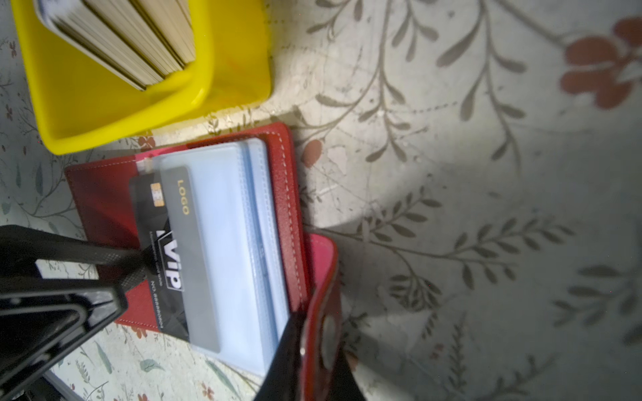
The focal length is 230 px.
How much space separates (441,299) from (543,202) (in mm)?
39

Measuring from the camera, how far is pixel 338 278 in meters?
0.086

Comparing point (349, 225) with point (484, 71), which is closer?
point (484, 71)

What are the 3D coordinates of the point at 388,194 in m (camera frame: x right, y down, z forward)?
(0.027, 0.000, 0.078)

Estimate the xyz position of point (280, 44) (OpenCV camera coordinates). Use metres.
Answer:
(-0.011, -0.054, 0.086)

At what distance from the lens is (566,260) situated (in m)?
0.061

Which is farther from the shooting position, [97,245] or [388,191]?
[97,245]

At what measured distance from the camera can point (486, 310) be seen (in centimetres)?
7.0

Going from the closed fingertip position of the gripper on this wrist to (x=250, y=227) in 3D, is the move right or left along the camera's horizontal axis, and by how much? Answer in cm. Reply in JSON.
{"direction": "left", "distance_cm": 2.2}

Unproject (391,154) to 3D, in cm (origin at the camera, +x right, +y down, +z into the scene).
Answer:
(2.7, -1.3, 7.5)

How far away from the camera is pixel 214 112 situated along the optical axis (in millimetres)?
103

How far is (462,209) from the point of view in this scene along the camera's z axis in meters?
0.069

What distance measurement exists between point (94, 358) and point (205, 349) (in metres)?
0.175

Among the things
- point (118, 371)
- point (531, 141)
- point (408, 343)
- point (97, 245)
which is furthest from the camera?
point (118, 371)

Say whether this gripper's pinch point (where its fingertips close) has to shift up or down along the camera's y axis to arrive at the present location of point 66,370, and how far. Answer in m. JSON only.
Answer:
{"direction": "down", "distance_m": 0.120}

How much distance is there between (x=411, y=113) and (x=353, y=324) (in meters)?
0.077

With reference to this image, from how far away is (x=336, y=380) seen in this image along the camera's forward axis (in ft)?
0.199

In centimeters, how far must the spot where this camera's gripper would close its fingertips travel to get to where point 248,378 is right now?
5.7

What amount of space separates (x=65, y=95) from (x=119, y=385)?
0.217 metres

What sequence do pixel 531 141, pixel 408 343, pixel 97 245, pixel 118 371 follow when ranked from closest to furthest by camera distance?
pixel 531 141, pixel 408 343, pixel 97 245, pixel 118 371

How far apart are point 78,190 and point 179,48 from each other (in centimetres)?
13.1

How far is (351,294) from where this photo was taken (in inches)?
3.49

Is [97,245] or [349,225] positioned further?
[97,245]

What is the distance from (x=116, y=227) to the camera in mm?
139

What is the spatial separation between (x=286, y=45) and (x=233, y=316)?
0.353 ft

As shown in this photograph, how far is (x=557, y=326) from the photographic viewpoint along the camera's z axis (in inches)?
2.51

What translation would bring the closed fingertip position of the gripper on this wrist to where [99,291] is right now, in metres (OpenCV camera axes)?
(-0.089, -0.012, 0.002)
